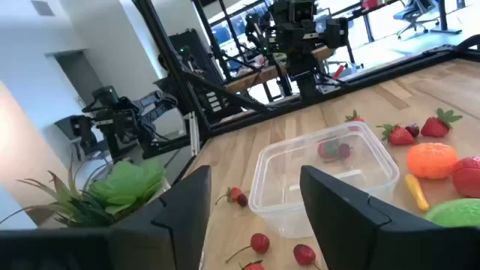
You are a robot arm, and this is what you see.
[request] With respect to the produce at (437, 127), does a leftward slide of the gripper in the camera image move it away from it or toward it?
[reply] away from it
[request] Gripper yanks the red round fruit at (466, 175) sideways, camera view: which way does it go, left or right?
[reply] left
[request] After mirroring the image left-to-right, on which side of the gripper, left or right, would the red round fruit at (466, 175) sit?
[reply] left
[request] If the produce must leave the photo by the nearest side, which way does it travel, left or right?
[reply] right
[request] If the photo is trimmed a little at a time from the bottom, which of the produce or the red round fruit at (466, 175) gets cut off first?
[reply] the red round fruit
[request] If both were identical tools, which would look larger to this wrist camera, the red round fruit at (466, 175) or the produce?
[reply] the red round fruit
